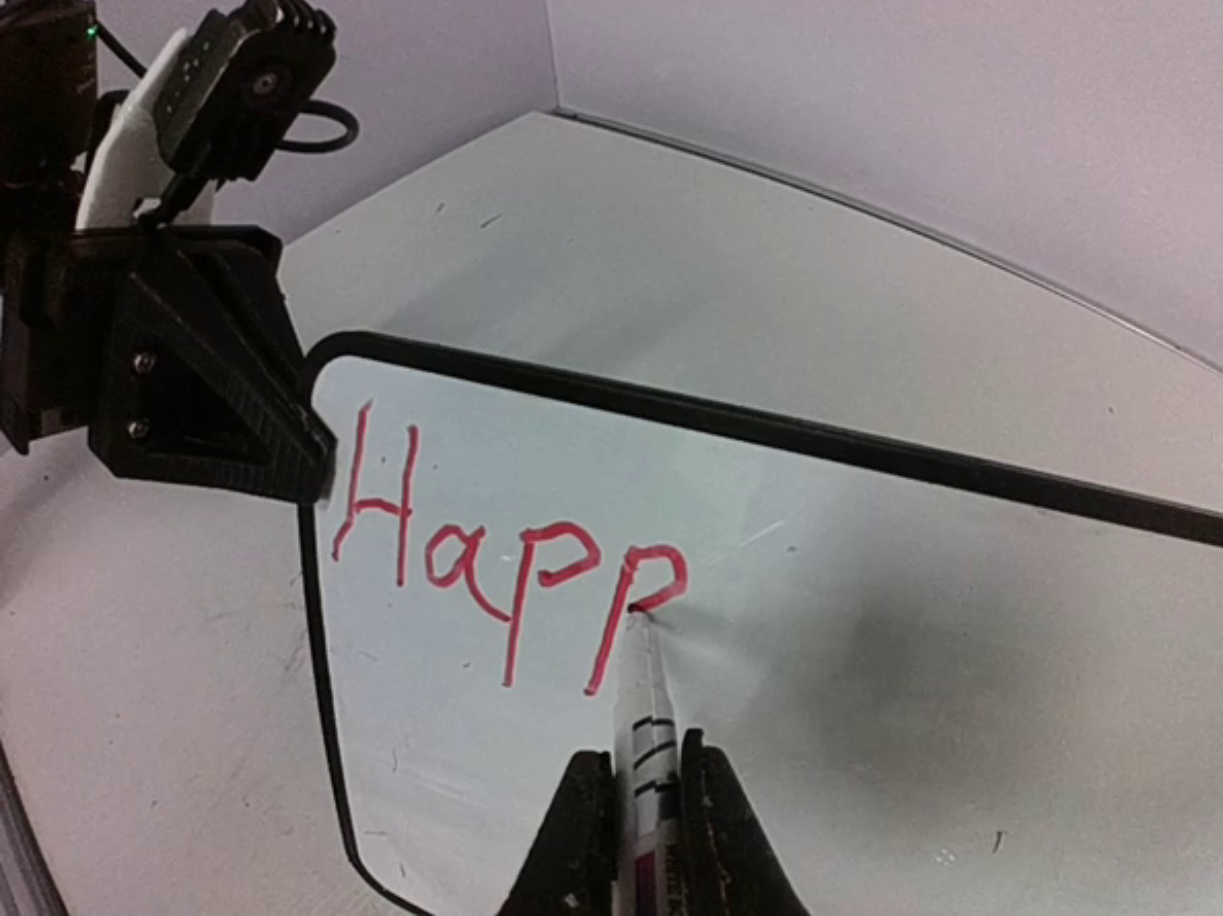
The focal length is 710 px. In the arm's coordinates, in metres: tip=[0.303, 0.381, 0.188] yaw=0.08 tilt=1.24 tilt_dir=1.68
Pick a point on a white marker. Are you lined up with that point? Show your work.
White marker: pixel (647, 752)
Spot straight below the gripper: (682, 905)
Error right in the image ≈ -0.001 m
Error up in the image ≈ 0.003 m
Image right, in the arm's axes = (cos(yaw), sin(yaw)) = (cos(0.08), sin(0.08)) = (0.997, 0.080)
Image up, in the arm's axes = (-sin(yaw), cos(yaw)) = (-0.080, 0.997)
Move = error right × image right + error up × image up = -0.001 × (0.997, 0.080) + 0.003 × (-0.080, 0.997) = (-0.001, 0.003) m
Goal = tip + move = (0.303, 0.381) + (-0.001, 0.003) = (0.302, 0.384) m
Distance to move = √((-0.001)² + 0.003²) = 0.003 m
Lined up (within 0.02 m)? 0.003 < 0.02, so yes
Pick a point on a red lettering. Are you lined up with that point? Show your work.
Red lettering: pixel (400, 509)
Spot straight below the gripper: (682, 905)
Error right in the image ≈ -0.062 m
Error up in the image ≈ 0.070 m
Image right, in the arm's axes = (cos(yaw), sin(yaw)) = (cos(0.08), sin(0.08)) = (0.997, 0.080)
Image up, in the arm's axes = (-sin(yaw), cos(yaw)) = (-0.080, 0.997)
Move = error right × image right + error up × image up = -0.062 × (0.997, 0.080) + 0.070 × (-0.080, 0.997) = (-0.067, 0.065) m
Goal = tip + move = (0.303, 0.381) + (-0.067, 0.065) = (0.236, 0.446) m
Distance to move = √((-0.067)² + 0.065²) = 0.093 m
Lined up (within 0.02 m)? 0.093 ≥ 0.02, so no
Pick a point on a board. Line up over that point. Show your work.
Board: pixel (991, 688)
Spot straight below the gripper: (682, 905)
Error right in the image ≈ 0.065 m
Error up in the image ≈ 0.018 m
Image right, in the arm's axes = (cos(yaw), sin(yaw)) = (cos(0.08), sin(0.08)) = (0.997, 0.080)
Image up, in the arm's axes = (-sin(yaw), cos(yaw)) = (-0.080, 0.997)
Move = error right × image right + error up × image up = 0.065 × (0.997, 0.080) + 0.018 × (-0.080, 0.997) = (0.063, 0.023) m
Goal = tip + move = (0.303, 0.381) + (0.063, 0.023) = (0.366, 0.404) m
Distance to move = √(0.063² + 0.023²) = 0.067 m
Lined up before the move (within 0.02 m)? 0.067 ≥ 0.02, so no
